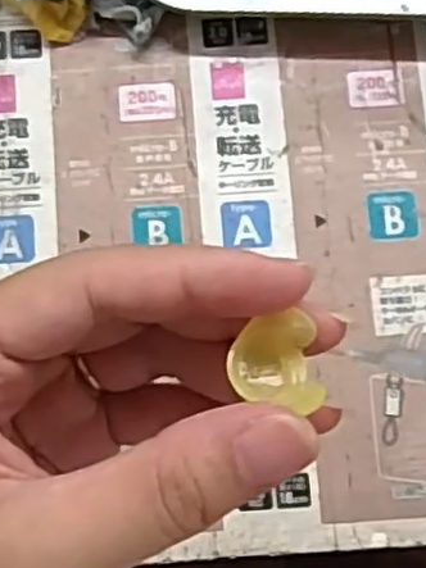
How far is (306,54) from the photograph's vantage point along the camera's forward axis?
344 mm

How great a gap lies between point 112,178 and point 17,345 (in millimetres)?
183

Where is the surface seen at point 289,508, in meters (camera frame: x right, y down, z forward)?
(0.029, 0.086, 0.304)

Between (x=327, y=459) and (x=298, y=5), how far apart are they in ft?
0.598

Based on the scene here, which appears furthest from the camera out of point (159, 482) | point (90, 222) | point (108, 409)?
point (90, 222)

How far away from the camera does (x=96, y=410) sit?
7.39 inches

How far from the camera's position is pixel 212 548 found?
0.976 ft

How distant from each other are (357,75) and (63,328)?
0.231 metres

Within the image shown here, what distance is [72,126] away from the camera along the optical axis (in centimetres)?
33.2

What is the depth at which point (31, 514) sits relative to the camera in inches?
5.78

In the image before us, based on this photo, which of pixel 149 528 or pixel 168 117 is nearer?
pixel 149 528

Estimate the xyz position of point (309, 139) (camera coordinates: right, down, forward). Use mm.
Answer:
(40, -60, 336)

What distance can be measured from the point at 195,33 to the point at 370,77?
76mm

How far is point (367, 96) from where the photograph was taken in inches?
13.42

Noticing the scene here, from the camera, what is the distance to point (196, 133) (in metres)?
0.333

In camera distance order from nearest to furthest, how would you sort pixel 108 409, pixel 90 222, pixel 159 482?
1. pixel 159 482
2. pixel 108 409
3. pixel 90 222

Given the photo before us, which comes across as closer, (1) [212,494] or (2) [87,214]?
(1) [212,494]

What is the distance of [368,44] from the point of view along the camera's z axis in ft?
1.143

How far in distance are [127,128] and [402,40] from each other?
0.405ft

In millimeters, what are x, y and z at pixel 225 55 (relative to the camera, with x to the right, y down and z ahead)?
(5, -96, 341)

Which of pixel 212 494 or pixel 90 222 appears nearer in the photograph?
pixel 212 494

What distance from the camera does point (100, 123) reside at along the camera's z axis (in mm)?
332
